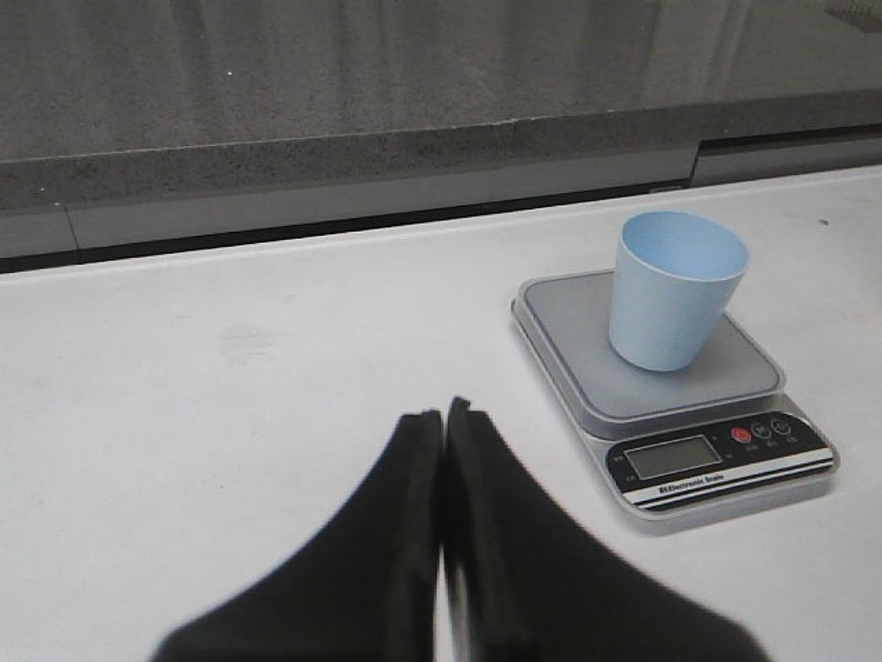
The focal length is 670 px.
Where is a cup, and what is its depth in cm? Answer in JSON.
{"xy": [681, 262], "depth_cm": 44.2}
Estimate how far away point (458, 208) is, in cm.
65.1
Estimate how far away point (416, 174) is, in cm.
61.5
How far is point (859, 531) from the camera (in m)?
0.387
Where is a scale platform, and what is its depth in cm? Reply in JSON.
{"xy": [703, 435], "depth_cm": 41.6}
